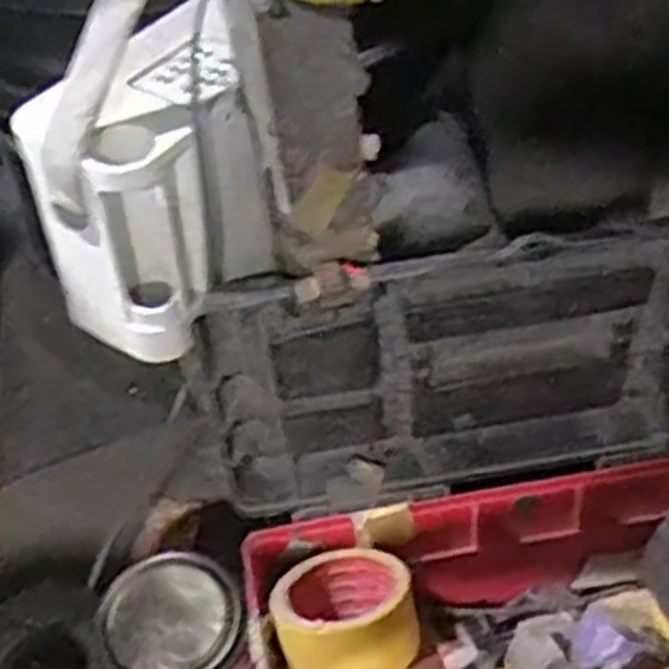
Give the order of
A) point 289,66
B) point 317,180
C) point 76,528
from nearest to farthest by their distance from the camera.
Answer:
1. point 289,66
2. point 317,180
3. point 76,528

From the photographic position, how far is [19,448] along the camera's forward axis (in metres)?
0.964

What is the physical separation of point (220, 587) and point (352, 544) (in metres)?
0.099

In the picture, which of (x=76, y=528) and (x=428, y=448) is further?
(x=76, y=528)

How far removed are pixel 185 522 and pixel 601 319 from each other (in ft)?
1.364

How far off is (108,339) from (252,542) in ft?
0.581

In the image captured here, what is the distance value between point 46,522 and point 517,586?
16.61 inches

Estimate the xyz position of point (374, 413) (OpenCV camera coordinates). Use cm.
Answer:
(2.7, 5.4, 66.0)

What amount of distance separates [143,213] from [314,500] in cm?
25.4

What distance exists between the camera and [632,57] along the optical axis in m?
1.142

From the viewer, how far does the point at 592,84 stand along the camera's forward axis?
118.2 cm

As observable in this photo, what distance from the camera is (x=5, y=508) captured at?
889 millimetres

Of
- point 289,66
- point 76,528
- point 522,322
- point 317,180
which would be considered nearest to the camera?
point 289,66

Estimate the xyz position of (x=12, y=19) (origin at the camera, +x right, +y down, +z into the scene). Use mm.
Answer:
(-265, -259, 786)

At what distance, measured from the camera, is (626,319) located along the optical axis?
622 millimetres

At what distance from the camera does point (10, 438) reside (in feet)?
3.160

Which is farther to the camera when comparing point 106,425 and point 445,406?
point 106,425

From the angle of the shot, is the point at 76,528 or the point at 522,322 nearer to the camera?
the point at 522,322

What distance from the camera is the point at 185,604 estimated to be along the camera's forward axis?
0.672m

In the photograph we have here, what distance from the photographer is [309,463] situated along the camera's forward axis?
2.279 feet

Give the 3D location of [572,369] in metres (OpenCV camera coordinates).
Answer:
(0.163, 0.024, 0.661)

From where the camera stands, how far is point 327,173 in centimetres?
55.2

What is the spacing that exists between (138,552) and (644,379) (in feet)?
1.466
